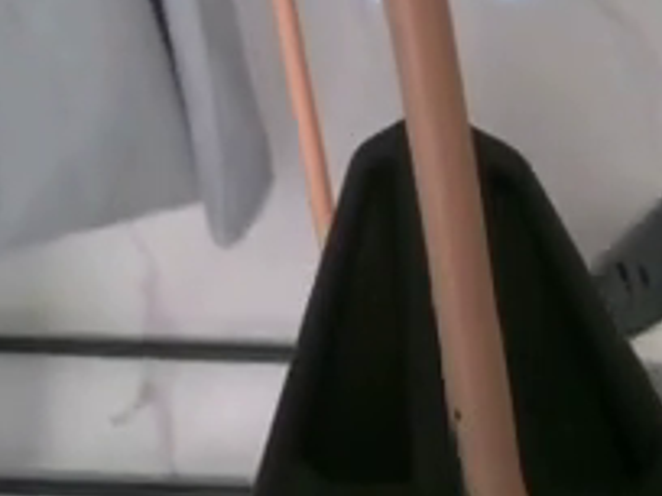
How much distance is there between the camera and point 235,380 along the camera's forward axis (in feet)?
3.69

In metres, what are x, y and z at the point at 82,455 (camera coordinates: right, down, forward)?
(-0.256, 0.212, 1.099)

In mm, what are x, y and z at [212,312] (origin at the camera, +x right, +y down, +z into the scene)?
(-128, 68, 1142)

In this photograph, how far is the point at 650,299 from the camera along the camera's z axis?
476mm

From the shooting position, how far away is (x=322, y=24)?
1.25 m

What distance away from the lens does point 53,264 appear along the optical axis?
1.15 metres

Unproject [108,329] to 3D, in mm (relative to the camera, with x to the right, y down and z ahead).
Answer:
(-238, 84, 1133)

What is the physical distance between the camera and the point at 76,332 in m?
1.13

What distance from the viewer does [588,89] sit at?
123.9cm

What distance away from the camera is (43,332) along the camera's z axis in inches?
44.55

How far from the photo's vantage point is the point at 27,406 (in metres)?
1.11

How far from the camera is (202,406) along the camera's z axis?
1117 mm
